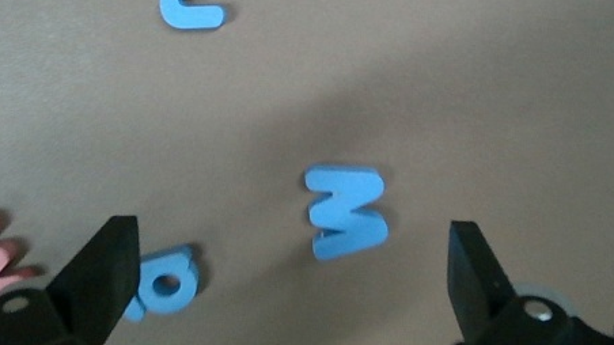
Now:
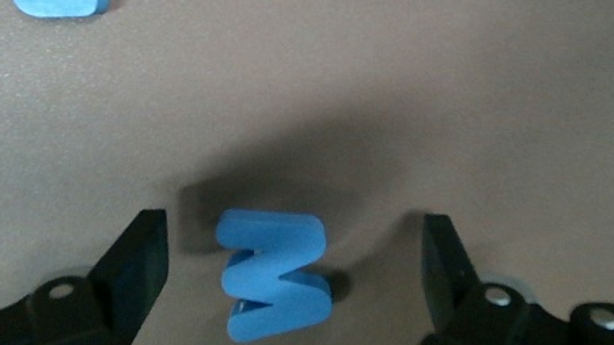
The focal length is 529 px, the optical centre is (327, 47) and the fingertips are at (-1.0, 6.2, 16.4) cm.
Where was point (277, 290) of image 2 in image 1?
[348, 221]
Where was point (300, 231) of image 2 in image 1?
[365, 178]
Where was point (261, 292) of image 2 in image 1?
[337, 223]
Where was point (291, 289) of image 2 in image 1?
[358, 220]
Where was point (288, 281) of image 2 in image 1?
[356, 214]
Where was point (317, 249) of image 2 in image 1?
[377, 190]
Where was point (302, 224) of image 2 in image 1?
[366, 173]
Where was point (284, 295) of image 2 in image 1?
[354, 224]
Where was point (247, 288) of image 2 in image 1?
[328, 220]
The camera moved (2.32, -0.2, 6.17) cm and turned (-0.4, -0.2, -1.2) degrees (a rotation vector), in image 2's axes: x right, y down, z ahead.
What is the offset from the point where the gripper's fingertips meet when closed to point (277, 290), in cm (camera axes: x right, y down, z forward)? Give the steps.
Same point in image 1: (348, 221)
Lens distortion: small
With the camera's turn undone = (348, 221) rotated by (0.4, 0.2, 1.2) degrees = (346, 217)
Shift in y = 217 - 290 = -73 px
Pixels from centre = 217 - 47 = 170 px
Depth = (focal length * move down - pixels from centre * move ahead) / shift = (529 * (-0.2) - 170 * 6.17) / (-73) = (-105.8 - 1048.9) / (-73) = -1154.7 / (-73) = 15.8 cm
Right of the camera = (x - centre x) * depth / focal length = (277 - 327) * 15.8 / 529 = -1.5 cm
Down from the camera = (y - centre y) * depth / focal length = (290 - 47) * 15.8 / 529 = 7.3 cm
From the fingertips = (right, down, depth) - fingertips = (-1.5, 7.3, 15.8) - (-1.0, 6.2, 16.4) = (-0.5, 1.1, -0.6) cm
Would closing now pinch that exact spot? maybe
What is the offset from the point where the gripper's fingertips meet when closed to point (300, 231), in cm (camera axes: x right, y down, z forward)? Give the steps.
Same point in image 1: (365, 178)
Lens distortion: small
With the camera's turn undone = (365, 178) rotated by (0.4, 0.2, 1.2) degrees = (364, 175)
Shift in x = 364 - 300 = 64 px
Pixels from centre = 364 - 327 = 37 px
Depth = (focal length * move right - pixels from centre * move ahead) / shift = (529 * 2.32 - 37 * 6.17) / 64 = (1227.28 - 228.29) / 64 = 998.99 / 64 = 15.6 cm
Right of the camera = (x - centre x) * depth / focal length = (300 - 327) * 15.6 / 529 = -0.8 cm
Down from the camera = (y - centre y) * depth / focal length = (231 - 47) * 15.6 / 529 = 5.4 cm
From the fingertips = (right, down, depth) - fingertips = (-0.8, 5.4, 15.6) - (-1.0, 6.2, 16.4) = (0.2, -0.8, -0.8) cm
Would closing now pinch that exact spot? yes
